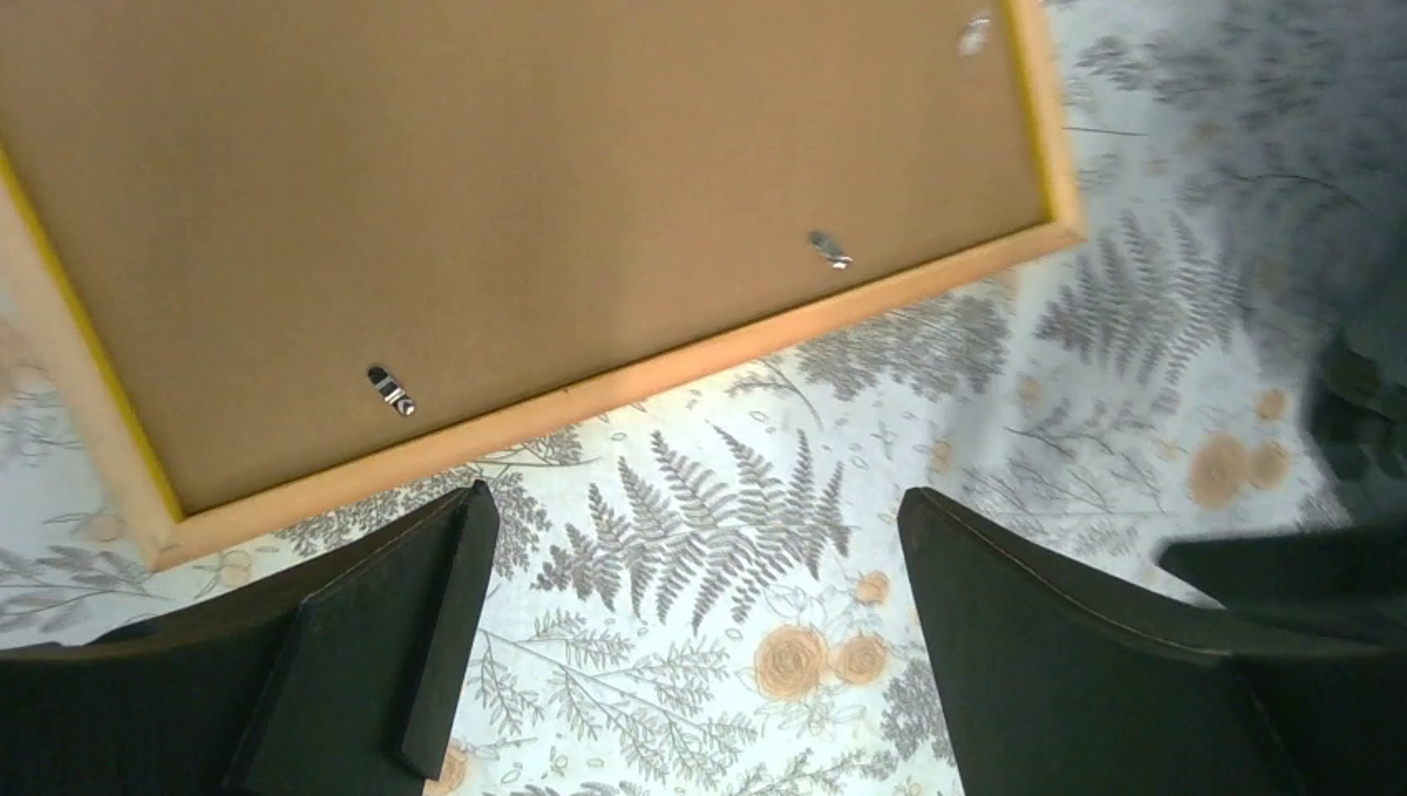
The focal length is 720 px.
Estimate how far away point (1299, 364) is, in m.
0.44
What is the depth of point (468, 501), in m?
0.13
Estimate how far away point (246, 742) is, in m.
0.07
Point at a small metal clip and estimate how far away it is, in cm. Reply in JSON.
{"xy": [394, 393], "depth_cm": 29.1}
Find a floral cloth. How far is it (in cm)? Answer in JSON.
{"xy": [701, 664], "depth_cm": 34.9}
